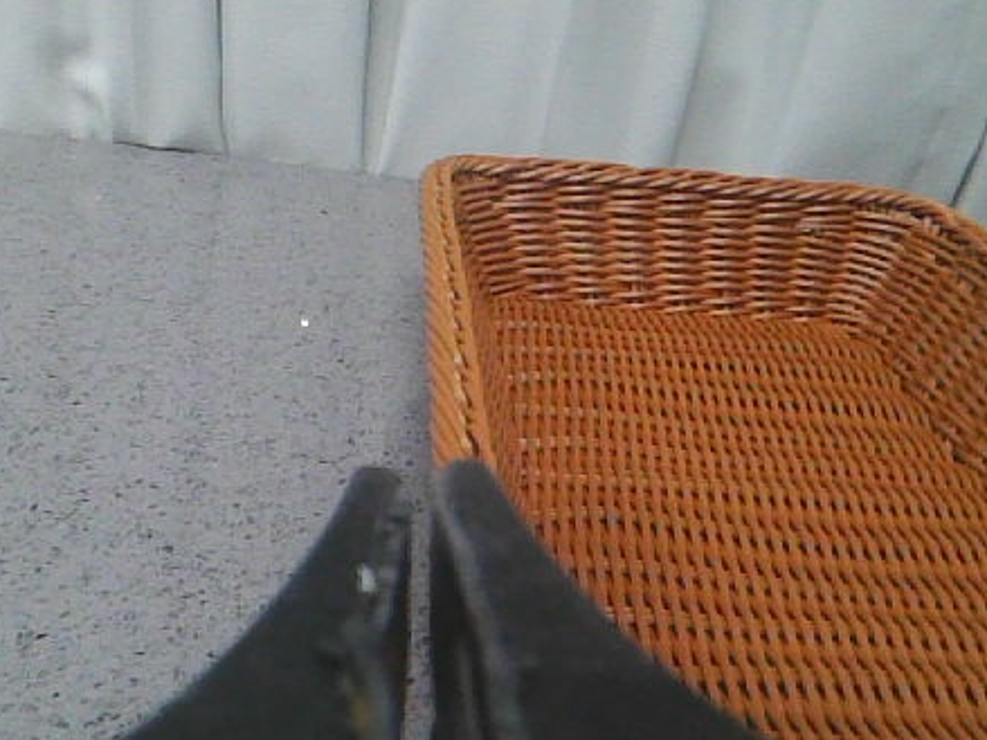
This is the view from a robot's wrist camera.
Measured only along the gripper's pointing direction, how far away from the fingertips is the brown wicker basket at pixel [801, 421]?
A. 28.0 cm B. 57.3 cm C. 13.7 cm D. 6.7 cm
A
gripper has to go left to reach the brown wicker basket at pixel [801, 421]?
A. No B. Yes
A
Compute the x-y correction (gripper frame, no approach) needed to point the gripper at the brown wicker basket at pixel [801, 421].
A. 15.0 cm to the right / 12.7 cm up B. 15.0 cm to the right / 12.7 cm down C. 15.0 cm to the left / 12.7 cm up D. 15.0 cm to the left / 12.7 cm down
B
